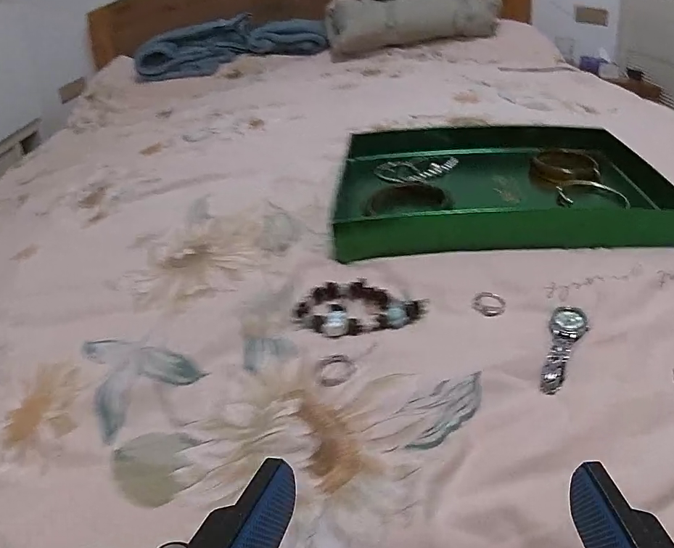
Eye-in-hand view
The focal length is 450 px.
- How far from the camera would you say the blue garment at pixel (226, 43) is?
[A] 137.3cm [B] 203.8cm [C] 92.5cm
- A
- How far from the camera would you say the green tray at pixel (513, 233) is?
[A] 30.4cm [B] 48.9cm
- A
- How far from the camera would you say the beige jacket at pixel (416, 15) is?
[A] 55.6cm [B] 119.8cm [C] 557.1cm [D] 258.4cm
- B
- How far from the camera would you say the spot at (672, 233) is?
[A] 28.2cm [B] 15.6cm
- A
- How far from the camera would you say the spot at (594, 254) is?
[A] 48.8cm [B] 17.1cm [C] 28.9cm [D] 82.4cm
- C
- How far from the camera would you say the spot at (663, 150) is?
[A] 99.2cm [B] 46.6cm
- B
